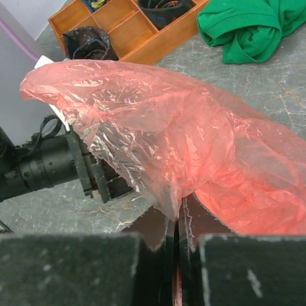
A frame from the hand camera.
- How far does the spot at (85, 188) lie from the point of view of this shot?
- 31.5 cm or so.
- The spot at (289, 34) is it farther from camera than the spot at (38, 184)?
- Yes.
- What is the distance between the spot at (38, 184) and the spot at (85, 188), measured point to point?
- ~5.2 cm
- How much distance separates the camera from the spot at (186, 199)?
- It's roughly 10.9 cm from the lens.
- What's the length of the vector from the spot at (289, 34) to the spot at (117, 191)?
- Close to 37.5 cm.
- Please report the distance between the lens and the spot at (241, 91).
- Estimated at 42.9 cm.
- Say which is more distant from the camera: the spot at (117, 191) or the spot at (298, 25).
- Probably the spot at (298, 25).
